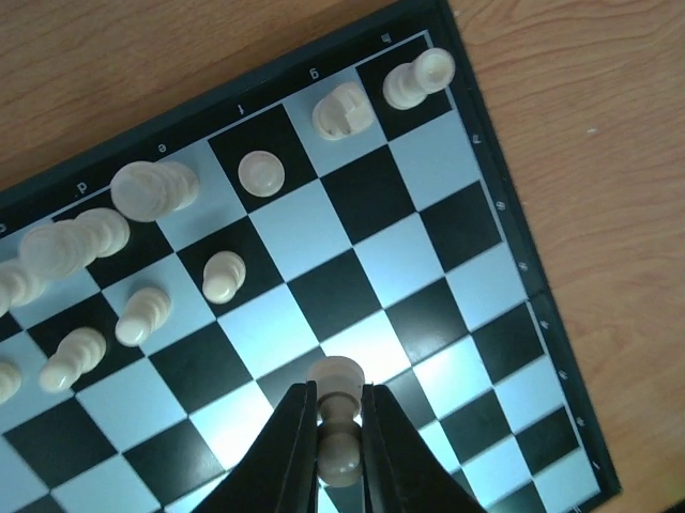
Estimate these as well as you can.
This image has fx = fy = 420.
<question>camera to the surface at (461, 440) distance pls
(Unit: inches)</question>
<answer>8.1 inches</answer>
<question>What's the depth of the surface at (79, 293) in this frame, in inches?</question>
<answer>6.2 inches</answer>
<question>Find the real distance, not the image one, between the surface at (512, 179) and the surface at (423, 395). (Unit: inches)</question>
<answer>4.2 inches</answer>
